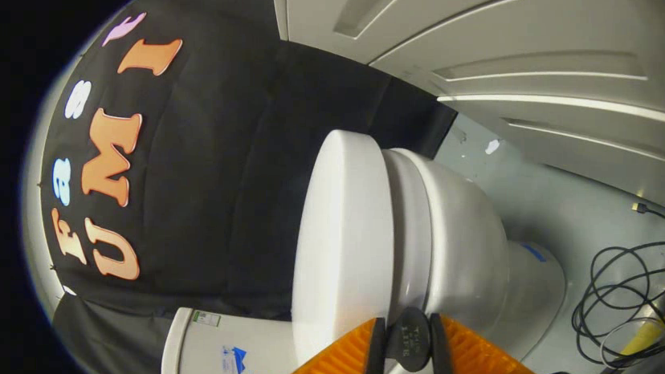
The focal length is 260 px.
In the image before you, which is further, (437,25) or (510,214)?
(510,214)

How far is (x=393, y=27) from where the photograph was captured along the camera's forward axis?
0.619 feet

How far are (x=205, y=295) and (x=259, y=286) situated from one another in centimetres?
34.2

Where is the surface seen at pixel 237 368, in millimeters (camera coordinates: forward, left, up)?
(362, 230, -390)

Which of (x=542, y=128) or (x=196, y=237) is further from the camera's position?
(x=196, y=237)

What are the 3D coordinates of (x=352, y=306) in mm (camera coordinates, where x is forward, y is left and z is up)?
(146, -9, -85)

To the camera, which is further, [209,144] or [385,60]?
[209,144]

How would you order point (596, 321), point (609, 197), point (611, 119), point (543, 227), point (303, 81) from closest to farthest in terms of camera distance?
point (611, 119) < point (596, 321) < point (609, 197) < point (543, 227) < point (303, 81)

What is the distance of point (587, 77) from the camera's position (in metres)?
0.094

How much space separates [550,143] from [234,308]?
152.5 centimetres

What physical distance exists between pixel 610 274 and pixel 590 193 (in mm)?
189

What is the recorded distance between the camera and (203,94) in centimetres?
84.4

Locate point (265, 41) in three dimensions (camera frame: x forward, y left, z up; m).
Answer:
(0.818, 0.308, 0.641)

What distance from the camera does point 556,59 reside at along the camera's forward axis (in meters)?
0.104

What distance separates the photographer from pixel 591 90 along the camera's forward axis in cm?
10.4

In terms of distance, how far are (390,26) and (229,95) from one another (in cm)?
85.6

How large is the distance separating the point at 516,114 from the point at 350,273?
286 millimetres

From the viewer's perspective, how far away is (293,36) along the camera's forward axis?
0.975 ft

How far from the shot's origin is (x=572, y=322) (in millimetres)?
221

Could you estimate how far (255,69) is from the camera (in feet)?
2.820

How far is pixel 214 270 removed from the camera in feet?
3.767

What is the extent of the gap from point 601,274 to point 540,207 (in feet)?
0.746

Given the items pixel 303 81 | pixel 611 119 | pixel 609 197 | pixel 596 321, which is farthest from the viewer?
pixel 303 81
